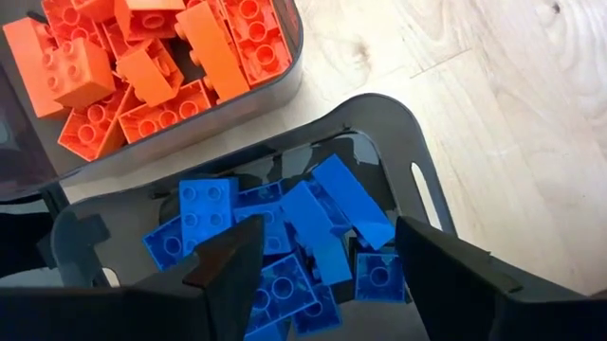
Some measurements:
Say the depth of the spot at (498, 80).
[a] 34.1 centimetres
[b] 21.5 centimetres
b
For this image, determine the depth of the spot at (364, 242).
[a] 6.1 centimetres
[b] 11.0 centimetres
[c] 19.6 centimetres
c
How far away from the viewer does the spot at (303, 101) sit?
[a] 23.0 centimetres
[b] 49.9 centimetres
a
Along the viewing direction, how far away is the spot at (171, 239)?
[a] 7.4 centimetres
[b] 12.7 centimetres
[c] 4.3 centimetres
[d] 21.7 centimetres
d
